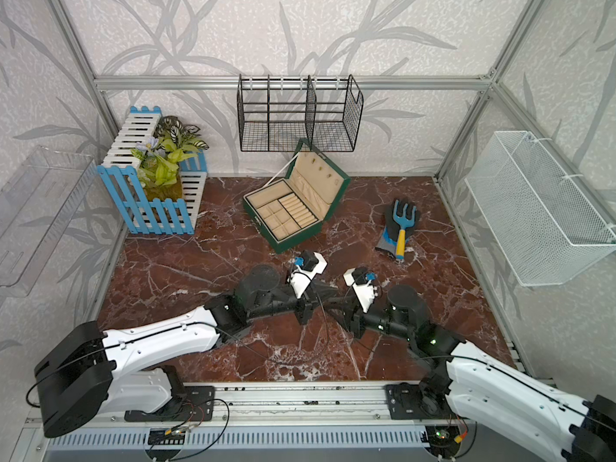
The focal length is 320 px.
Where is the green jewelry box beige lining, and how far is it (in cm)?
(286, 211), 105.2 cm
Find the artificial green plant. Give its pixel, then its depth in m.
(158, 158), 0.899 m
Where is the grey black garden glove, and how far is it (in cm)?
(387, 245), 103.0 cm
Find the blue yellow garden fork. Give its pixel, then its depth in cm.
(403, 221), 106.9 cm
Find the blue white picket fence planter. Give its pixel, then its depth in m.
(119, 171), 0.864 m
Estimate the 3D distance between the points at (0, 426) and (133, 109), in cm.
86.8
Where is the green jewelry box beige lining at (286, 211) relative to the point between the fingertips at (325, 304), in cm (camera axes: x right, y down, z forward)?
-8.5, -21.8, 27.6
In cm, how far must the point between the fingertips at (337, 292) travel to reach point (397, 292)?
12.2
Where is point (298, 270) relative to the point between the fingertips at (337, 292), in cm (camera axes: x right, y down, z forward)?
-9.2, -6.3, -7.4
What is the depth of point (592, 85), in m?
0.687
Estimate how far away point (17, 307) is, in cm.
71.0
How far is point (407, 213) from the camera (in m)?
1.091
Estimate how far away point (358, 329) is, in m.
0.688
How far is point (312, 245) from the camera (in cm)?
104.1
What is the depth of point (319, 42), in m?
0.900
